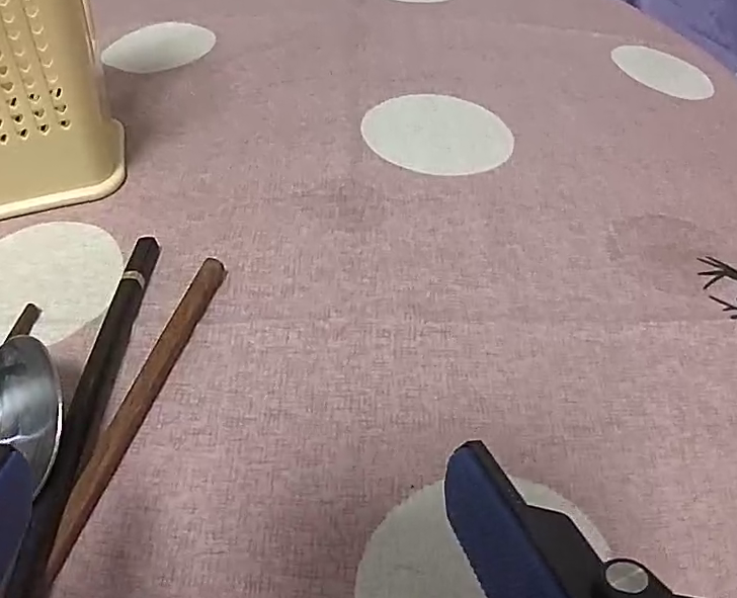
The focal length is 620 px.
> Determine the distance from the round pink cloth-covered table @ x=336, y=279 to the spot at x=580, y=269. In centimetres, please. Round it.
9
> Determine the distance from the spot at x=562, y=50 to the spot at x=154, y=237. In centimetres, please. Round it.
28
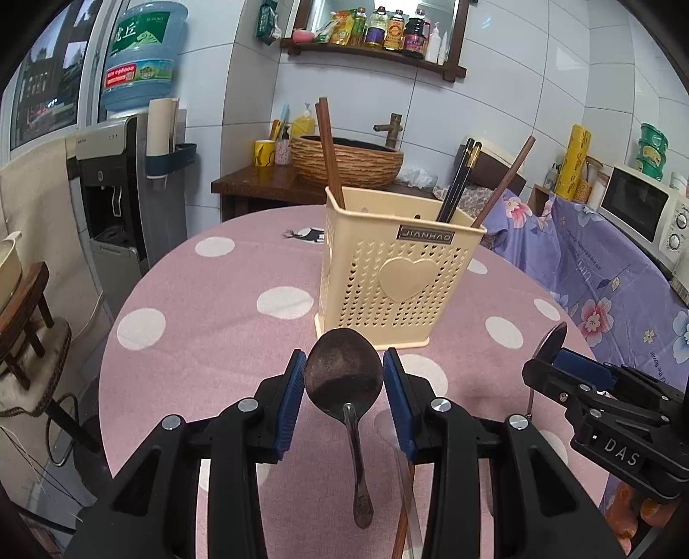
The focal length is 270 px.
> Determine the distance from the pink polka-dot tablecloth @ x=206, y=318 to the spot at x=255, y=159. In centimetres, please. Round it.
89
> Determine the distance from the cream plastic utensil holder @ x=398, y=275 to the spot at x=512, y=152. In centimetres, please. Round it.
117
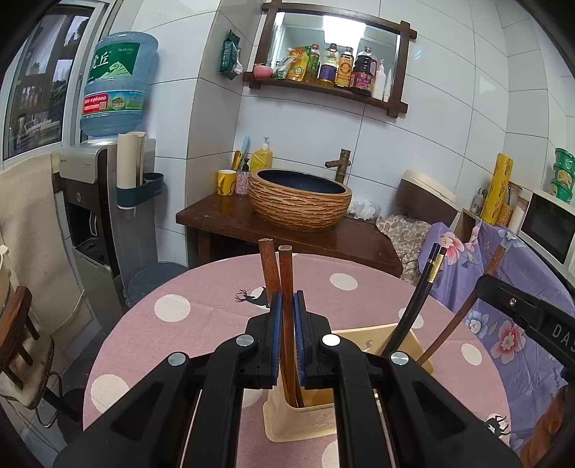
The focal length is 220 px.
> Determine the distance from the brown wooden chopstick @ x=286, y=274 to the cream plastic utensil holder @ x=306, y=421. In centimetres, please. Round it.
13
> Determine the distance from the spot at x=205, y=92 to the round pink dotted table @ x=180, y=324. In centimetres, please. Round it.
75
